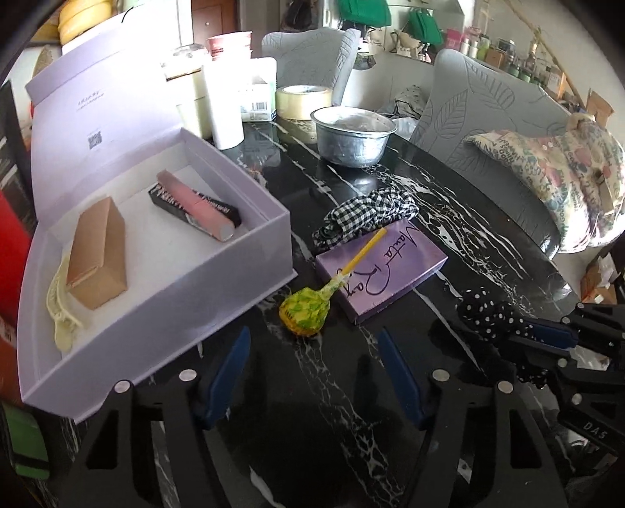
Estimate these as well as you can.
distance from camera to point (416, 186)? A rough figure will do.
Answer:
10 in
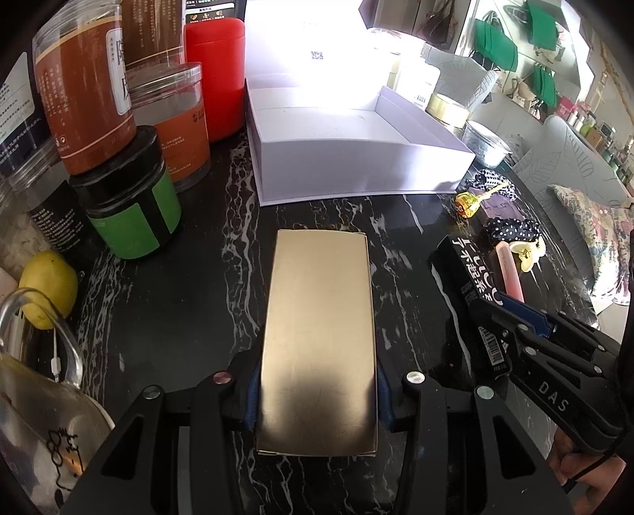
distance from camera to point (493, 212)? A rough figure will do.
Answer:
9 in
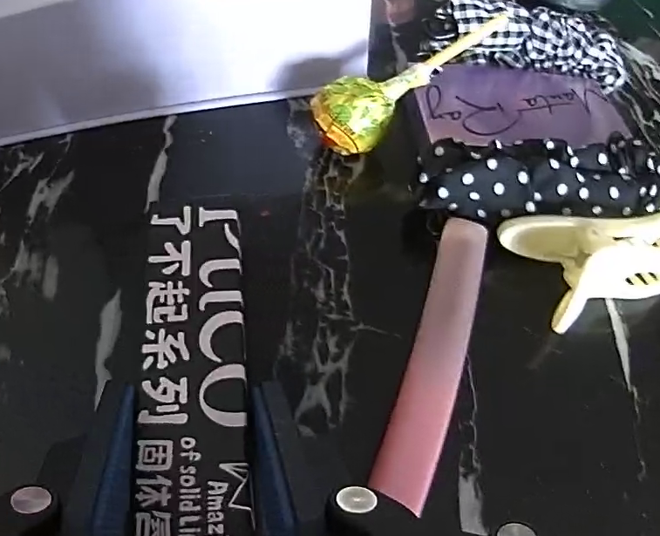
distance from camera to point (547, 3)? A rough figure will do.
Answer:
11 in
